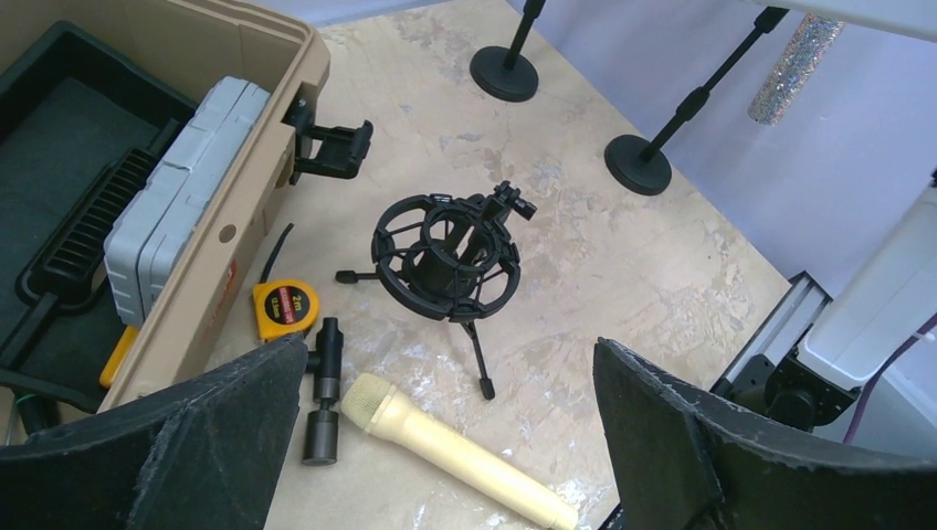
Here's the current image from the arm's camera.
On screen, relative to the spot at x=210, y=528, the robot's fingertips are higher.
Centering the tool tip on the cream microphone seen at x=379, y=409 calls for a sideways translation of 72 millimetres left.
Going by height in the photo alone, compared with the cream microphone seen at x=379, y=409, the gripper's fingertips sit higher.
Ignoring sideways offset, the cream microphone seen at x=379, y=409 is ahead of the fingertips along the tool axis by 96 millimetres.
